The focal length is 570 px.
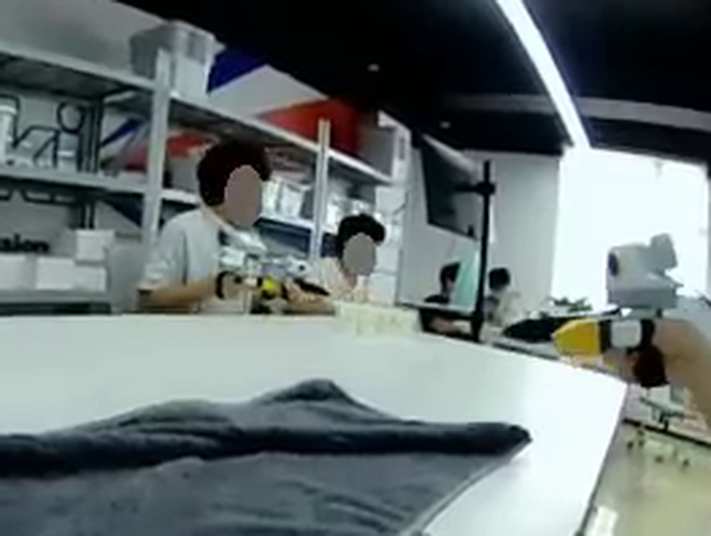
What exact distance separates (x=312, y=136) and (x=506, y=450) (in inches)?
179.33

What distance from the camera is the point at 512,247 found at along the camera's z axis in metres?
5.969

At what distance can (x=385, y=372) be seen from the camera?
1.092m

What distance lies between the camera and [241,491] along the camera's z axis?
1.283 feet

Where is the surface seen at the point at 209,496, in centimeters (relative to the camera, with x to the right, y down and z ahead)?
(-9.9, 16.1, 37.0)

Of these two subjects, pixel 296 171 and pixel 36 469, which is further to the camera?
pixel 296 171

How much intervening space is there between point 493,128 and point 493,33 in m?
1.670

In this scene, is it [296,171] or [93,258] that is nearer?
[93,258]

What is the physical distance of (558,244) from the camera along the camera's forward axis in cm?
576.4

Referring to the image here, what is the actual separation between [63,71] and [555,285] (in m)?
4.868

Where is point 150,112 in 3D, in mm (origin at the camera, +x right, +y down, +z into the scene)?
(-1097, -914, 3021)

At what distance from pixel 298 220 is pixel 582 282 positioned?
3.129 metres

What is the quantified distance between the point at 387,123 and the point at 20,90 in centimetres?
373.6

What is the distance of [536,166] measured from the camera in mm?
5975

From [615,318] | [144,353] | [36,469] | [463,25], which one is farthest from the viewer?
[463,25]

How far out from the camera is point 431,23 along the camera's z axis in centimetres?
428.4

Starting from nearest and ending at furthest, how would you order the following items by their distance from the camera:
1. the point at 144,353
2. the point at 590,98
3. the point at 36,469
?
the point at 36,469
the point at 144,353
the point at 590,98

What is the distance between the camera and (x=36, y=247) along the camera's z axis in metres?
2.594

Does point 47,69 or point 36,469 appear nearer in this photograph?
point 36,469

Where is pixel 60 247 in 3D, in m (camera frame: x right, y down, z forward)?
(-1.507, -0.143, 2.685)

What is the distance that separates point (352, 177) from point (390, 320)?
3.388 m

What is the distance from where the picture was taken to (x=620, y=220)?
5481 mm

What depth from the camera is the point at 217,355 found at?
1.010 m
